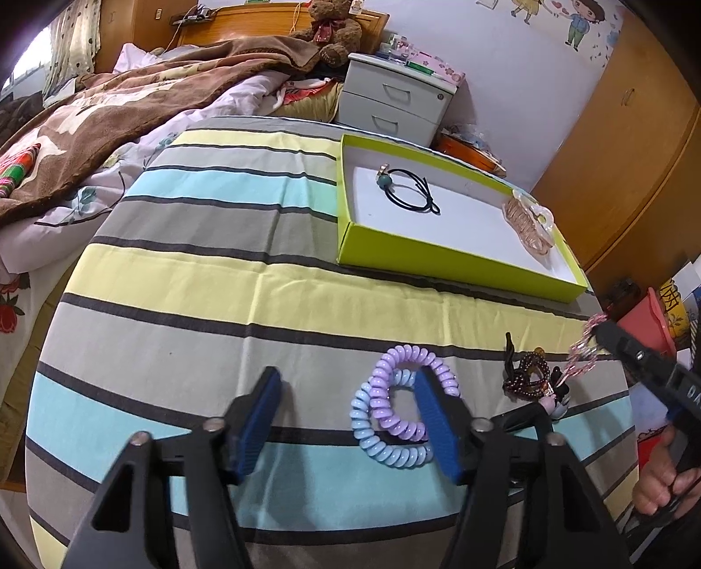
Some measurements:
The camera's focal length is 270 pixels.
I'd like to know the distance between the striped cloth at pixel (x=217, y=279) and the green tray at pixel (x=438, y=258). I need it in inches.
5.5 in
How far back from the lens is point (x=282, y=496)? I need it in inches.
3.5 in
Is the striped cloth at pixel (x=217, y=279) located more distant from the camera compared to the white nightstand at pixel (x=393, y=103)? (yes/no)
no
